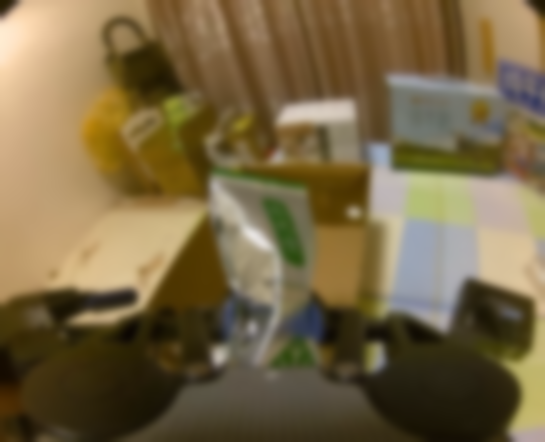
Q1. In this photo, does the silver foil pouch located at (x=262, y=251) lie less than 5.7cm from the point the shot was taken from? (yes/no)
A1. no

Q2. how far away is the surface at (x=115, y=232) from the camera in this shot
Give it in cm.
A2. 120.8cm

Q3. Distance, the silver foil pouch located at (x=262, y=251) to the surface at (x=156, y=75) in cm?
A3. 193.4cm

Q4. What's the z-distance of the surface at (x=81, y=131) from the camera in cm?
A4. 110.0cm

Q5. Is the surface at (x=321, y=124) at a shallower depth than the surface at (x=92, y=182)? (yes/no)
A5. yes

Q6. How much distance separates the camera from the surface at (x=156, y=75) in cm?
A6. 142.7cm

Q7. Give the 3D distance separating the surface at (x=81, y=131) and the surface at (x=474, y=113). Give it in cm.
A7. 175.4cm

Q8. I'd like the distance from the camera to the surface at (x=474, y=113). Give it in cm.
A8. 34.6cm

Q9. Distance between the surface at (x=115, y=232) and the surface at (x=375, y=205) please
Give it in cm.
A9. 129.7cm

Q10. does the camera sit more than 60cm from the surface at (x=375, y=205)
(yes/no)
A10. no

